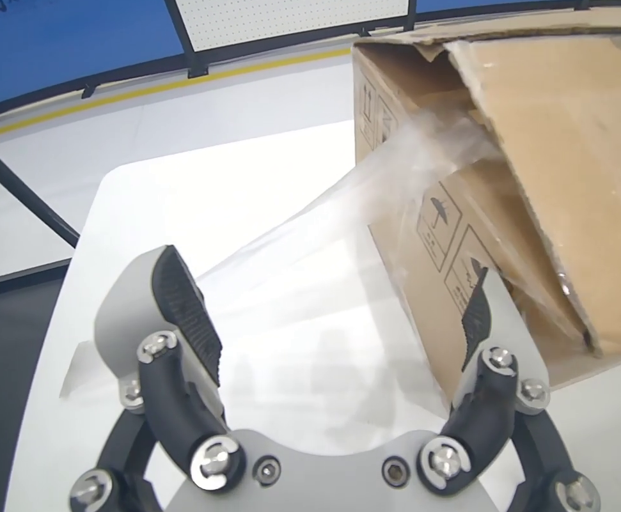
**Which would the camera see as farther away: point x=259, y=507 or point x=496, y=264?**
Point x=496, y=264

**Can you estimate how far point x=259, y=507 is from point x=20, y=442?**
Roughly 31.1 centimeters

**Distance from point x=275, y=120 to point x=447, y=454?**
Roughly 169.0 centimeters

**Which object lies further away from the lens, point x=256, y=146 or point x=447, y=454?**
Point x=256, y=146

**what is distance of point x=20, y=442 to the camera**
Roughly 23.9 centimeters

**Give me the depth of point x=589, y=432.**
Roughly 18.7 centimeters

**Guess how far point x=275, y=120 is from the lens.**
Roughly 156.4 centimeters

